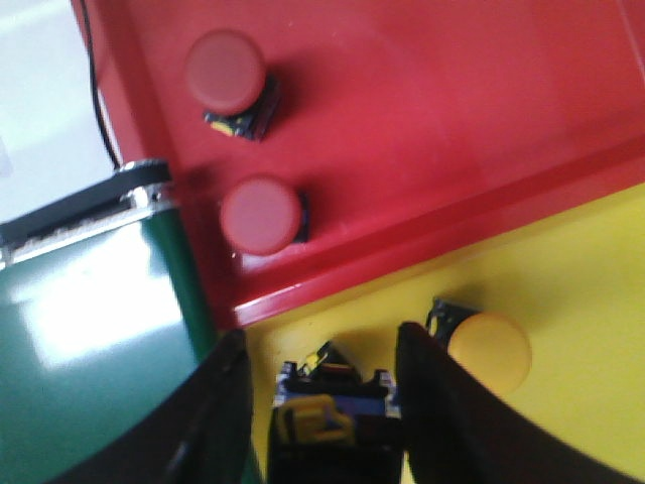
> How far away does the red tray sit from the point where this was shot? Measure in inches. No need to be exact.
12 inches
> What's the distance from my viewpoint to the red button at (225, 65)? Measure in inches. No need to be exact.
9 inches
